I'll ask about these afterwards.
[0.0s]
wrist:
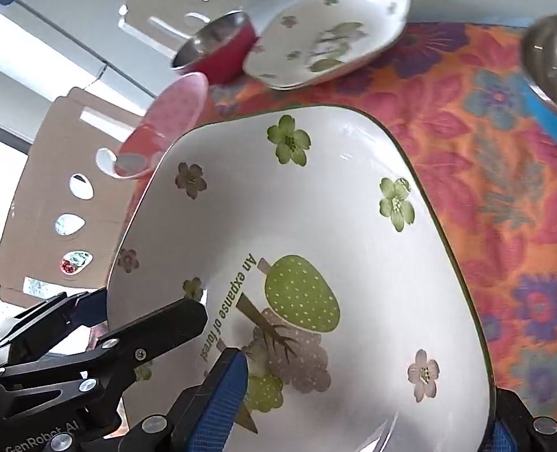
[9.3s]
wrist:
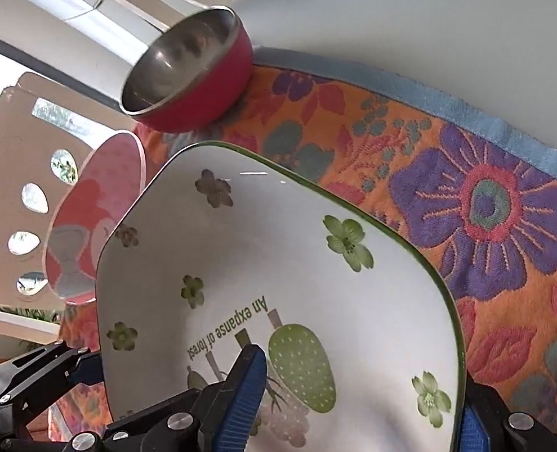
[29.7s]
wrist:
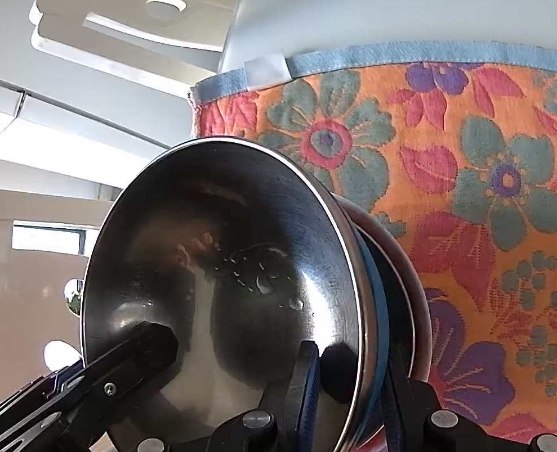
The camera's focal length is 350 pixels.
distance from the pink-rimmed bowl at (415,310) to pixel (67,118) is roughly 0.856 meters
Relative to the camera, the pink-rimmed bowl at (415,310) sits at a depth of 0.117 meters.
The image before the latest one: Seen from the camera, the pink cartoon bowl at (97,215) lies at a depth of 0.312 meters.
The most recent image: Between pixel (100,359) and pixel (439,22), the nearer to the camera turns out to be pixel (100,359).
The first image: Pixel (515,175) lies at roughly 0.199 meters from the camera.
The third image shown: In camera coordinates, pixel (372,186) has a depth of 0.200 meters.
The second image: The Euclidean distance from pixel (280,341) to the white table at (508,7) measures 0.292 meters.
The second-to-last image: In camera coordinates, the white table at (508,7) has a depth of 0.191 meters.
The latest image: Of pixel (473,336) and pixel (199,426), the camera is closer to pixel (199,426).
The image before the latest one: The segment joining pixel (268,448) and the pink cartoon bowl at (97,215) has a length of 0.274 meters.
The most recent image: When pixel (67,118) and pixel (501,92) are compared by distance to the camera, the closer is pixel (501,92).
